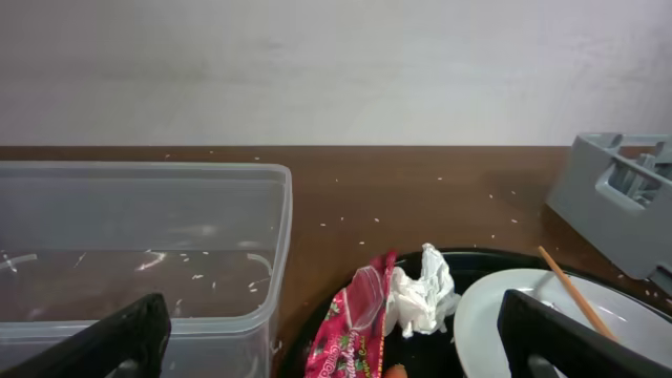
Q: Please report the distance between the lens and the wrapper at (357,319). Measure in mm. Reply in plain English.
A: The wrapper at (357,319) lies at roughly 274 mm from the camera.
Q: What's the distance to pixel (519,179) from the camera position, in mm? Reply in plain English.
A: Seen from the camera, pixel (519,179) lies at a depth of 547 mm.
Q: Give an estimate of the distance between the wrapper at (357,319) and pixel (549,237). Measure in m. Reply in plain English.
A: Between the wrapper at (357,319) and pixel (549,237), the distance is 0.284 m.
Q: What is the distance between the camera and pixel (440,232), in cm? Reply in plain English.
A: From the viewpoint of this photo, pixel (440,232) is 41.6 cm away.
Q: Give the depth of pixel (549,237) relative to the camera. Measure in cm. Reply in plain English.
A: Looking through the camera, pixel (549,237) is about 41.4 cm away.
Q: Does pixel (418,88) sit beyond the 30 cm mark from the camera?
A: Yes
